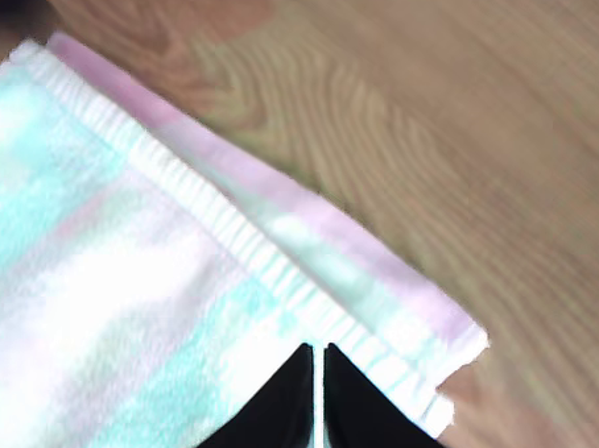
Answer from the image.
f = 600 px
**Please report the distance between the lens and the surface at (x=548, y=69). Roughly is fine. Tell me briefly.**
0.22 metres.

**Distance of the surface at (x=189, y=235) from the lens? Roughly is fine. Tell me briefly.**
About 0.23 metres from the camera.

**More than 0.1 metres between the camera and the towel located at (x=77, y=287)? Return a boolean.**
True

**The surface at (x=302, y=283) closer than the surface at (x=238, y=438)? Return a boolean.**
False

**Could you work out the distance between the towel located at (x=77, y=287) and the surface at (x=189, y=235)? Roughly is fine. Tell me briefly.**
About 0.05 metres.

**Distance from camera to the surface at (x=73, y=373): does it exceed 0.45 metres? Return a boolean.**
False

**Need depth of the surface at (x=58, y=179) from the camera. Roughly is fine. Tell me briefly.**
About 0.25 metres.

